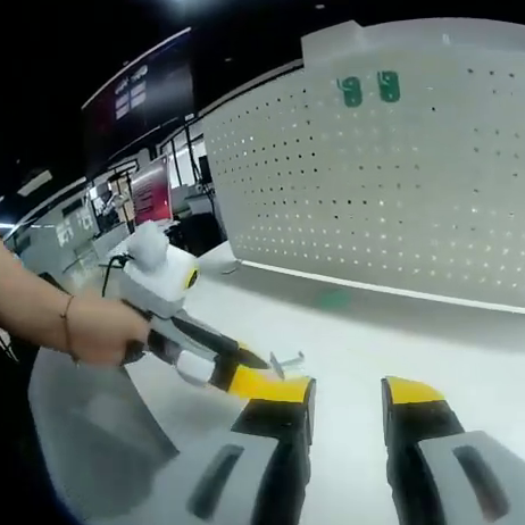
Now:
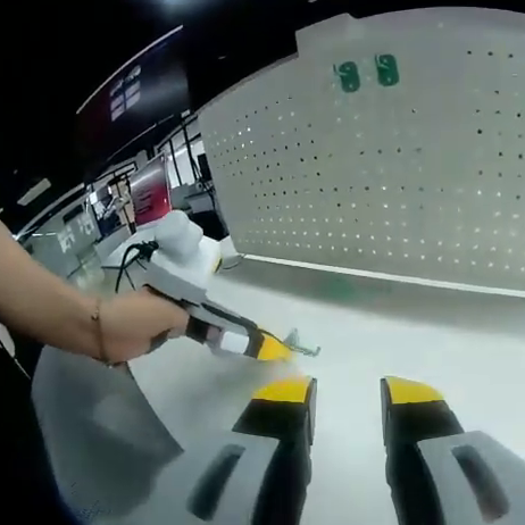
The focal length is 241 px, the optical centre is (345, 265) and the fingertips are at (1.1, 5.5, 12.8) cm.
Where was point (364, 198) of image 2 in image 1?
[361, 211]
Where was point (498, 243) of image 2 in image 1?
[491, 259]
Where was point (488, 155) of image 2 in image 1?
[484, 173]
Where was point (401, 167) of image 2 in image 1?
[399, 183]
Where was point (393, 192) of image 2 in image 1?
[391, 207]
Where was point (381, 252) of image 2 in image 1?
[376, 265]
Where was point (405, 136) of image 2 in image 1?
[404, 153]
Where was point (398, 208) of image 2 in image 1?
[394, 222]
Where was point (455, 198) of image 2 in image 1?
[450, 214]
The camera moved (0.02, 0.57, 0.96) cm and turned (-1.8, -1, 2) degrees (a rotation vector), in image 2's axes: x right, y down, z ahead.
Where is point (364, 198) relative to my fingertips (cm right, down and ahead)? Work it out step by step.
Match in image 1: (361, 211)
Lens distortion: small
Without the rotation = (361, 211) rotated by (1.8, 1, -2) degrees = (363, 202)
Disparity in y = 202 - 198 = 4 px, too small to triangulate
Estimated depth: about 33.8 cm
Right of the camera: about 2.7 cm
Down from the camera: about -9.8 cm
From the fingertips = (right, down, depth) - fingertips = (2.7, -9.8, 33.8) - (1.1, 5.5, 12.8) = (1.6, -15.3, 21.0) cm
If I closed now, would that point be between the fingertips? no
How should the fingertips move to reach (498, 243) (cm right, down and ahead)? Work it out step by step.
Match in image 1: (491, 259)
Lens distortion: too large to triangulate
Estimated depth: about 27.9 cm
Right of the camera: about 20.7 cm
Down from the camera: about -3.0 cm
From the fingertips = (right, down, depth) - fingertips = (20.7, -3.0, 27.9) - (1.1, 5.5, 12.8) = (19.6, -8.5, 15.1) cm
If I closed now, would that point be between the fingertips? no
